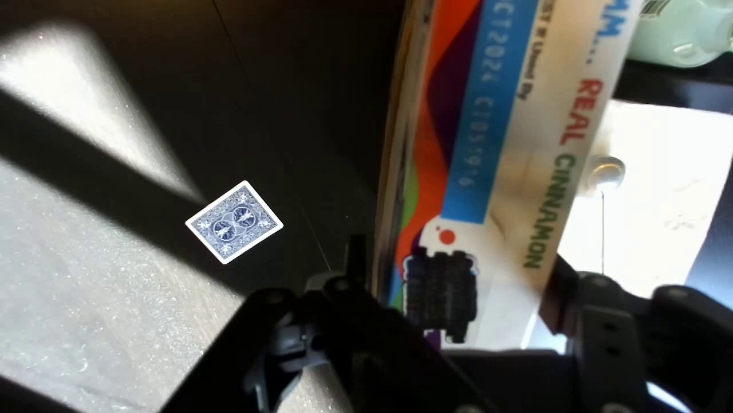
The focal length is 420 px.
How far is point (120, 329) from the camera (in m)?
0.524
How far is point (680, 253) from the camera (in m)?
0.340
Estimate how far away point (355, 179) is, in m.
0.426
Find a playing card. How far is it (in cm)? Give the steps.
Position in the image: (235, 222)
Edge pixels: (217, 199), (250, 247)
Apparent size = √((250 − 217)² + (247 − 199)²) = 58 px
Physical size ≈ 6.3 cm
Depth = focal length × physical size / apparent size = 420 × 6.3 / 58 = 45.6 cm
